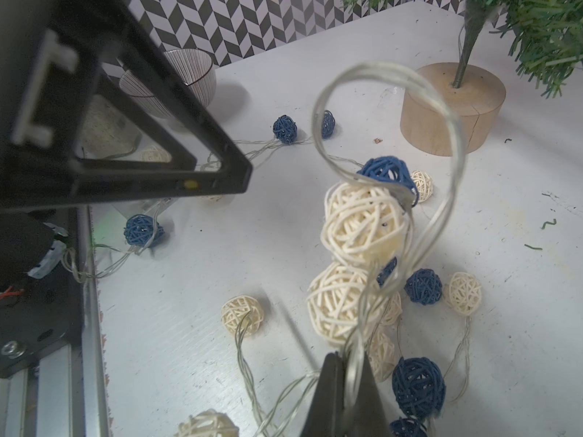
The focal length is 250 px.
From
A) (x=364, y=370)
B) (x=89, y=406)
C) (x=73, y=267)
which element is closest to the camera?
(x=364, y=370)

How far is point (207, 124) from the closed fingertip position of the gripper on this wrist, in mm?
100

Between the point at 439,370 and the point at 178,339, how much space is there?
0.20 meters

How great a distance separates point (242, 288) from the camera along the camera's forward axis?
8.87 inches

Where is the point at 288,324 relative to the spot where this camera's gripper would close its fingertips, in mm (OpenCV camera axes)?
(-12, 30, 109)

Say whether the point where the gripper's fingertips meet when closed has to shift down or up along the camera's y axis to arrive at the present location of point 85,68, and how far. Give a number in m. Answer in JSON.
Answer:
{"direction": "up", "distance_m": 0.094}

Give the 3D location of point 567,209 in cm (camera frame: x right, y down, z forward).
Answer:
(28.6, -0.9, 22.6)

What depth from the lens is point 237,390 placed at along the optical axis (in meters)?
0.18

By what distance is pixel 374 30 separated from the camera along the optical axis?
517mm

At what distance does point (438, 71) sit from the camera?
0.967ft

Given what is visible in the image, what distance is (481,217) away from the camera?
0.765 ft

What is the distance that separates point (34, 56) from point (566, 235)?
14.43 inches

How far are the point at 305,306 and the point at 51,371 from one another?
0.20 metres

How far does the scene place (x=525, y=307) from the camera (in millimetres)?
182

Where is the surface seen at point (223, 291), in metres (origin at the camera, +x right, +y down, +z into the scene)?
(-0.060, 0.061, 0.227)

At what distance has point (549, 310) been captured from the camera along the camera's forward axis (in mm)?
178

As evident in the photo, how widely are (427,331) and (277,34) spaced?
564 mm

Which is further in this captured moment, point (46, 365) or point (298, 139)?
point (298, 139)

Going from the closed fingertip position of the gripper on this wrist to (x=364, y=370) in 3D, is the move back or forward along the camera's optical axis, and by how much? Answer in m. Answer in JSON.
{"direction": "back", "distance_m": 0.024}

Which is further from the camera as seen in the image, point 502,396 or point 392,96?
point 392,96

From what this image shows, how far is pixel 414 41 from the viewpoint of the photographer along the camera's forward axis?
1.545 feet

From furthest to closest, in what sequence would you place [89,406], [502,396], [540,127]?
[540,127] → [89,406] → [502,396]

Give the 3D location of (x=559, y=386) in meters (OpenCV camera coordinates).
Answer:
(0.188, 0.110, 0.151)

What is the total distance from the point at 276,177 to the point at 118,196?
0.21 meters

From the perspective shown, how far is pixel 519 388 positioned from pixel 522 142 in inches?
10.96

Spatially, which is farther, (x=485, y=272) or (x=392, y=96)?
(x=392, y=96)

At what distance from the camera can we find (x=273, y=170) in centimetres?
30.6
